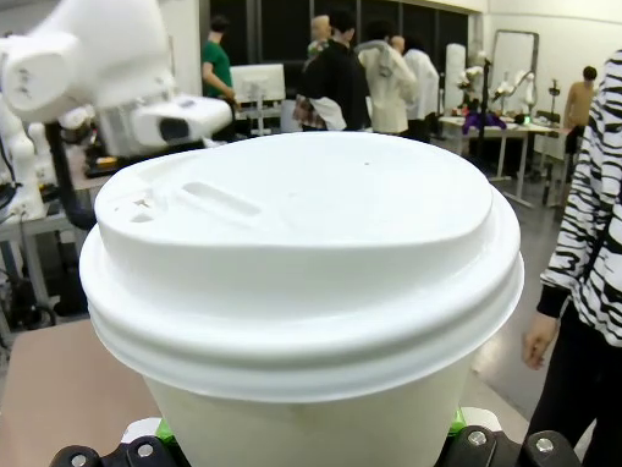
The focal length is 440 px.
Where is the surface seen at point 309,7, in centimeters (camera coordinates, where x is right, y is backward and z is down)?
(1.7, -564.2, -313.3)

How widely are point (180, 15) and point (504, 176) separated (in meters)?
4.473

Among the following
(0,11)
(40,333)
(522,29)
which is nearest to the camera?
(40,333)

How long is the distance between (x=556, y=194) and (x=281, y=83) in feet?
10.483

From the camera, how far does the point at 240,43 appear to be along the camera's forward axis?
17.923 feet

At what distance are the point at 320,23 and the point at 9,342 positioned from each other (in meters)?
2.916

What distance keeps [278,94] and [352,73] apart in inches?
78.66

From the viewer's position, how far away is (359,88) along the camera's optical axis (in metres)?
2.952

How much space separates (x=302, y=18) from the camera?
5664 mm

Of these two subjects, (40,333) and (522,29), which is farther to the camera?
(522,29)

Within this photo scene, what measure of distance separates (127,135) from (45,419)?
1.717ft

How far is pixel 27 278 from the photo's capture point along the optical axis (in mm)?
2169

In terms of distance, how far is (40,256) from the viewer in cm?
212.7

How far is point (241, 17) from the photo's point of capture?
5.356m

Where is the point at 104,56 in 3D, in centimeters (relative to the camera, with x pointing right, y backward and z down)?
(-17.8, -34.1, -15.9)

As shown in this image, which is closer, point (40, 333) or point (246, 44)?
point (40, 333)

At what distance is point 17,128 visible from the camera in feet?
5.587

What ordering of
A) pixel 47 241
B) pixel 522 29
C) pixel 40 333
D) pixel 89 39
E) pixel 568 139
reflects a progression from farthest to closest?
pixel 522 29, pixel 568 139, pixel 47 241, pixel 40 333, pixel 89 39

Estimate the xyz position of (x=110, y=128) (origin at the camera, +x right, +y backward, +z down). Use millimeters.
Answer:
(-182, -373, -99)

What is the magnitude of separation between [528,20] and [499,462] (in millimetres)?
7274

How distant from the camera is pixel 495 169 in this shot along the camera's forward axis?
191.56 inches

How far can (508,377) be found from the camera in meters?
1.881
